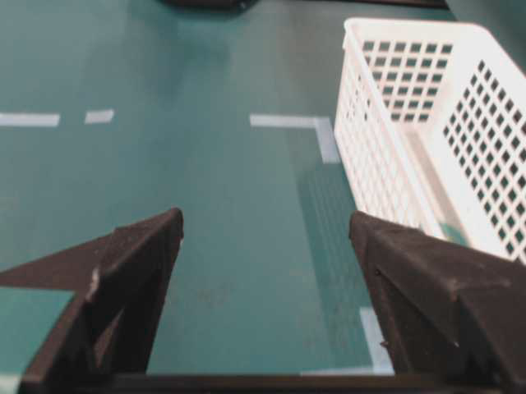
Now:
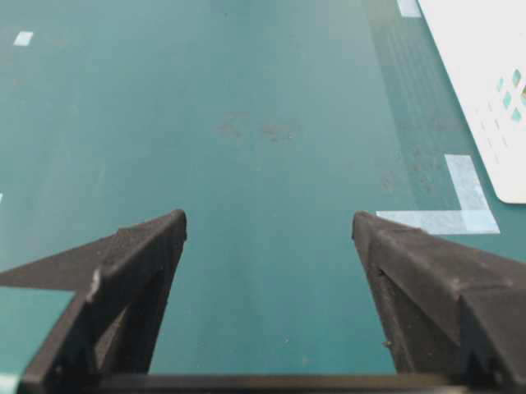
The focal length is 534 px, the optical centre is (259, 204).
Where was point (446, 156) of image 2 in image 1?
[361, 312]
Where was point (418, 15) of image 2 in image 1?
[338, 159]
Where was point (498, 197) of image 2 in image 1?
hidden
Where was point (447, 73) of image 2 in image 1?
hidden
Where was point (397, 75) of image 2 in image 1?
[319, 227]
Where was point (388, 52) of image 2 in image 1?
[311, 202]
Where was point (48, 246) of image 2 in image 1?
out of view
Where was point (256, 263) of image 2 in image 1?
out of view
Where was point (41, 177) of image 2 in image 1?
out of view
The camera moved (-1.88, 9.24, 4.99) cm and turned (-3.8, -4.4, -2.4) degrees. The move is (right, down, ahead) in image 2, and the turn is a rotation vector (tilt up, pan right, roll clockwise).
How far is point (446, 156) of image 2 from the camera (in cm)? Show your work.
Match in image 1: (361, 312)
Lens distortion: small
Without the rotation = (361, 312) rotated by (3.8, 4.4, 2.4) degrees = (399, 282)
Disparity in y = 282 − 156 = 126 px
Pixels from centre = 282 − 204 = 78 px
Depth = (focal length × move down − pixels from centre × move ahead) / disparity = (534 × 9.24 − 78 × 4.99) / 126 = (4934.16 − 389.22) / 126 = 4544.94 / 126 = 36.1 cm
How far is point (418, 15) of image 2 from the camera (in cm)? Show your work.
Match in image 1: (338, 159)
Lens distortion: small
Without the rotation = (338, 159) rotated by (3.8, 4.4, 2.4) degrees = (384, 126)
Disparity in y = 126 − 15 = 111 px
Pixels from centre = 126 − 204 = -78 px
Depth = (focal length × move down − pixels from centre × move ahead) / disparity = (534 × 9.24 − (-78) × 4.99) / 111 = (4934.16 − (-389.22)) / 111 = 5323.38 / 111 = 48.0 cm
